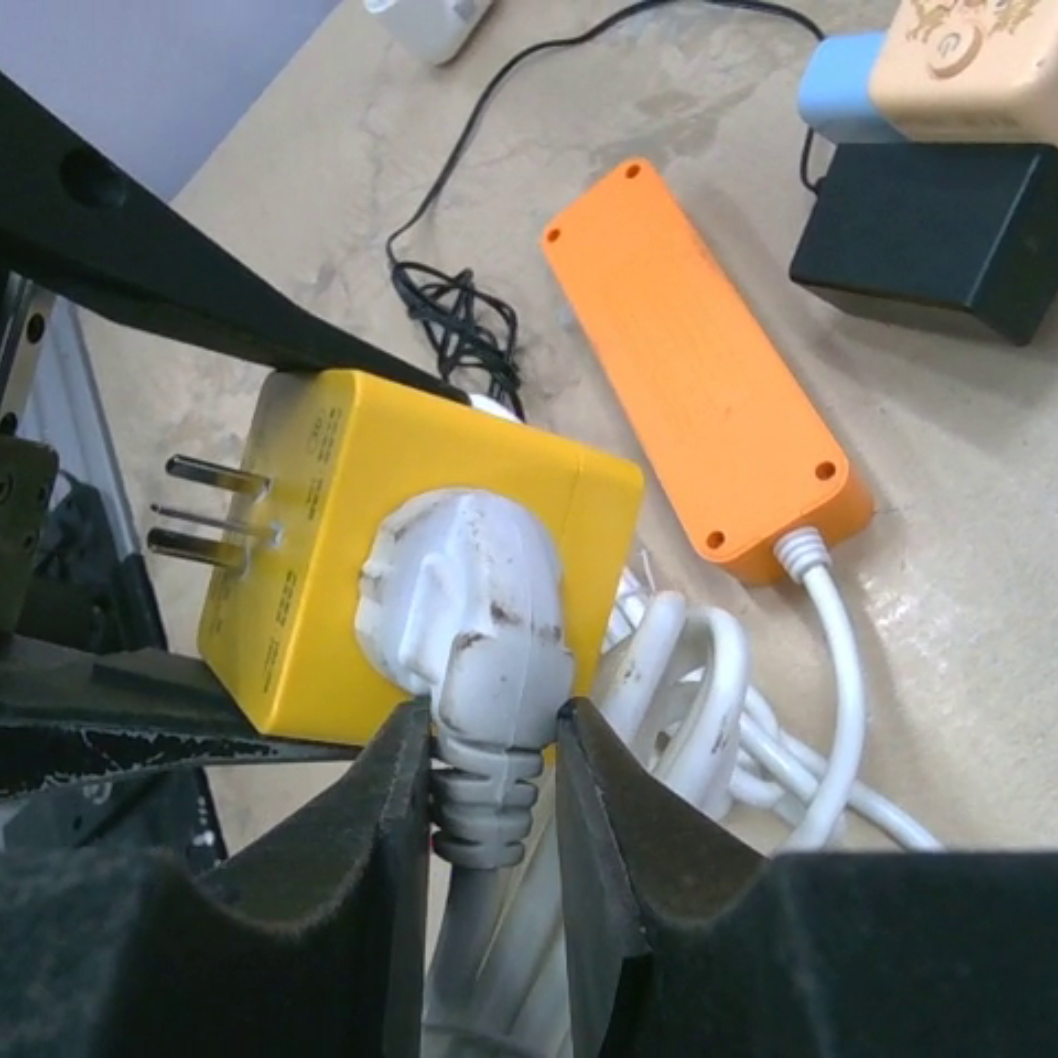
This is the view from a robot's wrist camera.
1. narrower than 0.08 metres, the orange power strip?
yes
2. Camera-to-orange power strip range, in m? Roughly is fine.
0.28
